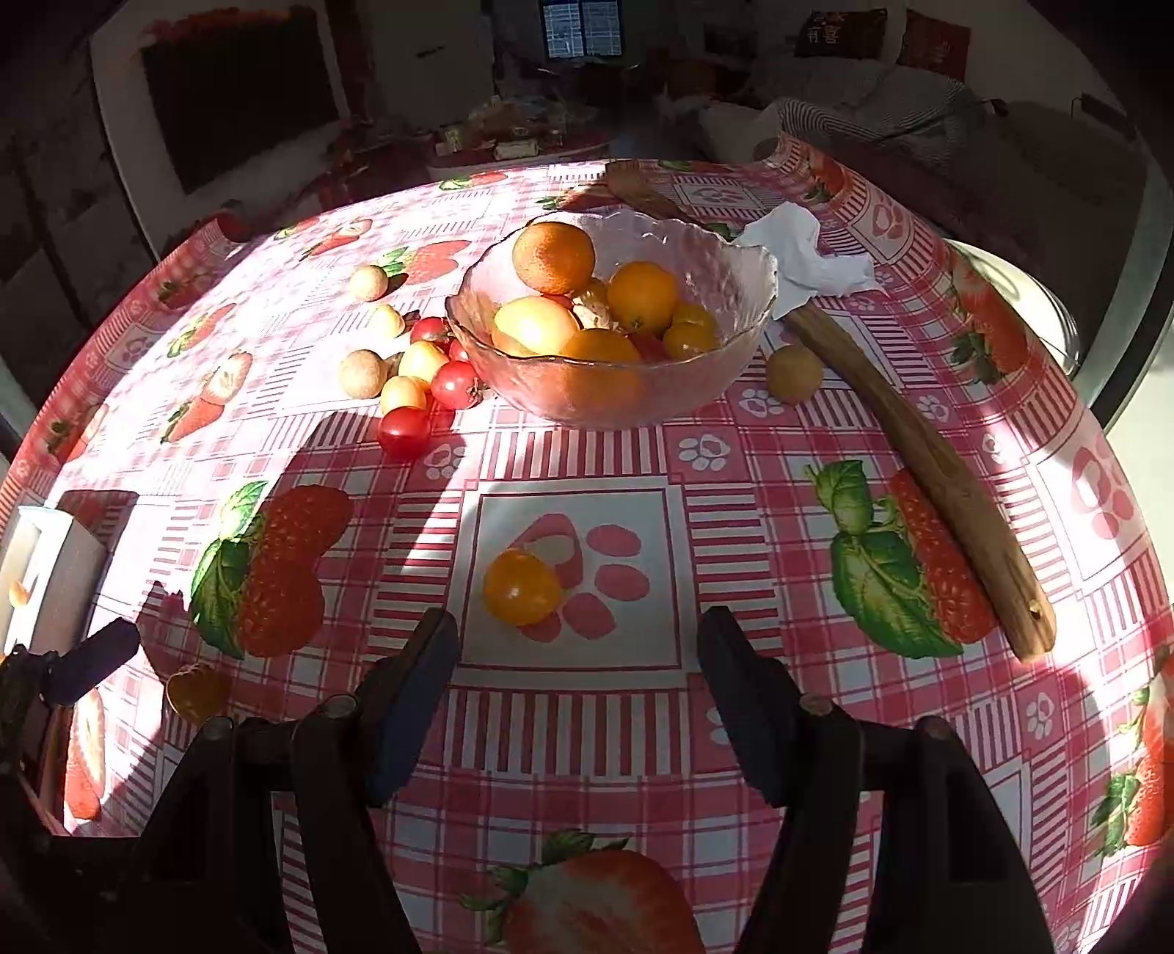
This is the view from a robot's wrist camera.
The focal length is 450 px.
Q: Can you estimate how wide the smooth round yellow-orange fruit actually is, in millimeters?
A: around 23 millimetres
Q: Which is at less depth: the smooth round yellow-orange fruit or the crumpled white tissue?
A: the smooth round yellow-orange fruit
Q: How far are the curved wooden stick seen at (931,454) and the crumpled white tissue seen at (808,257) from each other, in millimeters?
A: around 121 millimetres
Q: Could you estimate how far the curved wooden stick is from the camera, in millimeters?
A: around 140 millimetres
